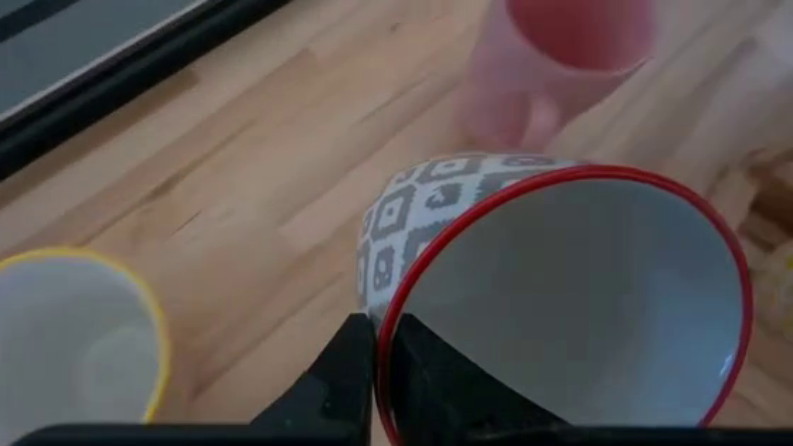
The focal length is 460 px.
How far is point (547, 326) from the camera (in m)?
0.130
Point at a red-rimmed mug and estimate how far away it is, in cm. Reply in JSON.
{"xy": [564, 262], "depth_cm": 12.4}
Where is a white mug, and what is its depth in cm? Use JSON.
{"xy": [43, 346], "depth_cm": 21.4}
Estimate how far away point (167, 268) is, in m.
0.278
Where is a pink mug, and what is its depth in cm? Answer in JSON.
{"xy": [561, 48], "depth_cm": 28.6}
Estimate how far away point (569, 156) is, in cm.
32.8
